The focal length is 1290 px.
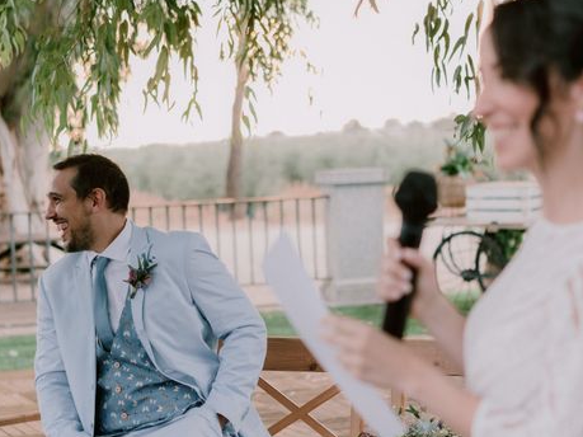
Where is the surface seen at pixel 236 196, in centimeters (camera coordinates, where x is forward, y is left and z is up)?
(3502, 148, 60)

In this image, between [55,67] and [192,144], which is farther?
[192,144]

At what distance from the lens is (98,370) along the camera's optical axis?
14.4ft

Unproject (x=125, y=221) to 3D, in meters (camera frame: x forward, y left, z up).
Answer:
(4.62, 0.60, -0.01)

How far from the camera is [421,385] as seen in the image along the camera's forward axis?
5.76 feet

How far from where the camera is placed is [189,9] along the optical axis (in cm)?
609

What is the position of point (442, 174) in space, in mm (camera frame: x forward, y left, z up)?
(14940, -1744, 505)

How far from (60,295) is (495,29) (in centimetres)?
295

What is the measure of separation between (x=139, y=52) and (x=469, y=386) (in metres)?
4.51

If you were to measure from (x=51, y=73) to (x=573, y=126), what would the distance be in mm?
3903

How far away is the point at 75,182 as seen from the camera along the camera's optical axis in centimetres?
450

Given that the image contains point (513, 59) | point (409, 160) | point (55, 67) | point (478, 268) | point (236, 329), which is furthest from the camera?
point (409, 160)

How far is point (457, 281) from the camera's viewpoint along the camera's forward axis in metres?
16.2

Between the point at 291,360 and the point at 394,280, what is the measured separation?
314 cm

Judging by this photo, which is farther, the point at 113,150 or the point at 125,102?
the point at 113,150

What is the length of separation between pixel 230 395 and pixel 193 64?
2.57 metres

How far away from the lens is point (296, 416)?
496 cm

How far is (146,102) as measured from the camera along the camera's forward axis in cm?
633

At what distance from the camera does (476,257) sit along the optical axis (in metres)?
13.6

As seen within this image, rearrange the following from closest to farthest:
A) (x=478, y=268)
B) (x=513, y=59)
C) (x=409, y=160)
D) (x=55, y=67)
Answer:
(x=513, y=59), (x=55, y=67), (x=478, y=268), (x=409, y=160)

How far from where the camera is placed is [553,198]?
72.4 inches

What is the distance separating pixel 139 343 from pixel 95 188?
0.58 m

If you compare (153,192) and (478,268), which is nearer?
(478,268)
